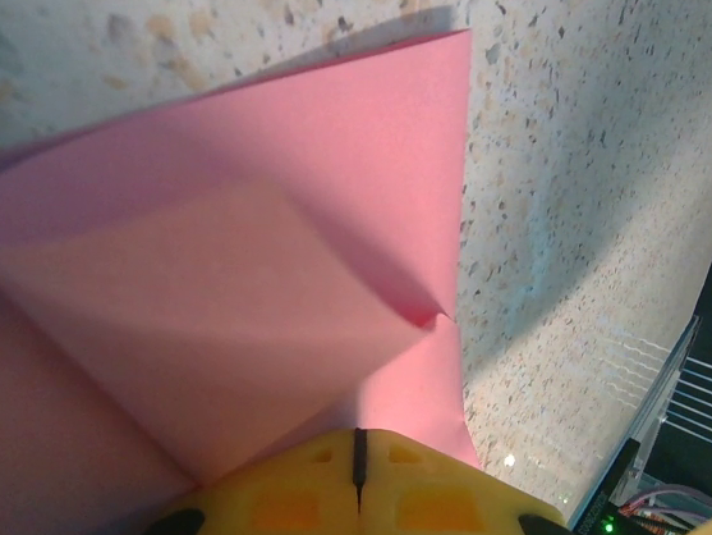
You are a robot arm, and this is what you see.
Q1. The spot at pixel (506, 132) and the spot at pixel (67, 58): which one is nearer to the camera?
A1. the spot at pixel (67, 58)

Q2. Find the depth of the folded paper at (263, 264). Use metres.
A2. 0.064 m

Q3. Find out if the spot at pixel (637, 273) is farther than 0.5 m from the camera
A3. no

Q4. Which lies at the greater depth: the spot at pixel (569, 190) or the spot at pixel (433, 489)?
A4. the spot at pixel (569, 190)

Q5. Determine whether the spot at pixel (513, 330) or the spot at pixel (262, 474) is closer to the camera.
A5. the spot at pixel (262, 474)

